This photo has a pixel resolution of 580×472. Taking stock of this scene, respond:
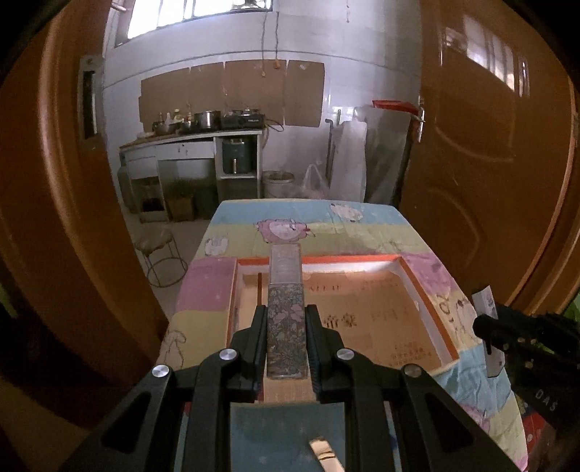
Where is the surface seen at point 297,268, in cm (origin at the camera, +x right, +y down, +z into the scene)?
(0.6, 0.9, 12.8)

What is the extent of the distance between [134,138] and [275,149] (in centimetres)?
152.7

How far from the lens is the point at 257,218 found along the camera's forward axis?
54.6 centimetres

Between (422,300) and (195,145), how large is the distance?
65.54 inches

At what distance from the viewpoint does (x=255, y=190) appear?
1.741m

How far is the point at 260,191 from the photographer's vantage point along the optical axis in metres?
1.743

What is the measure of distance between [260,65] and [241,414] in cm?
224.8

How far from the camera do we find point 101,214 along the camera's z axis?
153 mm

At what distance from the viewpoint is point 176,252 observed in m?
1.429

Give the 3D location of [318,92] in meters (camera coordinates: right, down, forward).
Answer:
(0.281, -1.470, 1.638)

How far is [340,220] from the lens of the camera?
1.808 feet

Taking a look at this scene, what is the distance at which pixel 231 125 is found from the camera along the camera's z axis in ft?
4.476

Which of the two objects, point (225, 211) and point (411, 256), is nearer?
point (411, 256)

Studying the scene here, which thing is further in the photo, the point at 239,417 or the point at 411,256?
the point at 411,256

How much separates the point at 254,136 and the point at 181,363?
5.347ft

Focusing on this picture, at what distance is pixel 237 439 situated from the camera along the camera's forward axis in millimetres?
170

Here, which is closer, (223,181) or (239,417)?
(239,417)

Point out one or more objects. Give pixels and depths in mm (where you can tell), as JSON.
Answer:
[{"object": "open orange-rimmed cardboard tray", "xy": [380, 308], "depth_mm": 320}, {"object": "kitchen counter", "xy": [192, 138], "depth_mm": 1357}, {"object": "long floral-patterned box", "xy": [285, 327], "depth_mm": 106}, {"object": "wire stool", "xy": [160, 251]}, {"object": "pastel cartoon cloth", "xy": [326, 218], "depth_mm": 552}]
